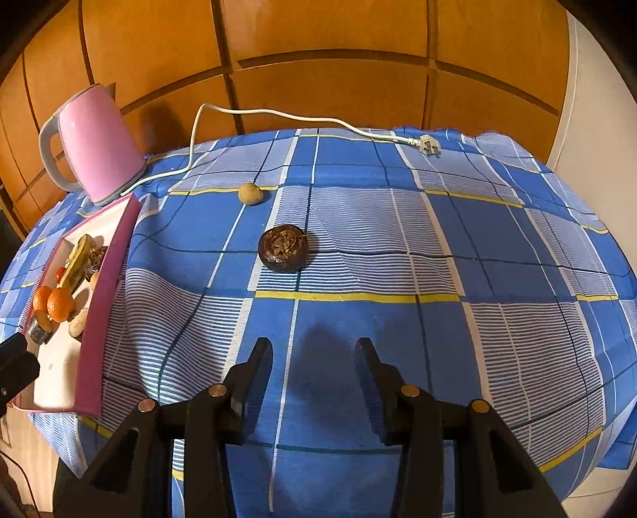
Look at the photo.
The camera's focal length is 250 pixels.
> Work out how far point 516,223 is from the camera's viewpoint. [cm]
Approx. 22.4 centimetres.
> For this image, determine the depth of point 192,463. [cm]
Approx. 4.2 centimetres.
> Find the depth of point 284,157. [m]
Approx. 0.327 metres.
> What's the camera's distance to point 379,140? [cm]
Approx. 35.9 centimetres.
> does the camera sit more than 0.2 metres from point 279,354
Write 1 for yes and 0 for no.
0
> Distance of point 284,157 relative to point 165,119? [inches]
Approx. 13.7 inches.
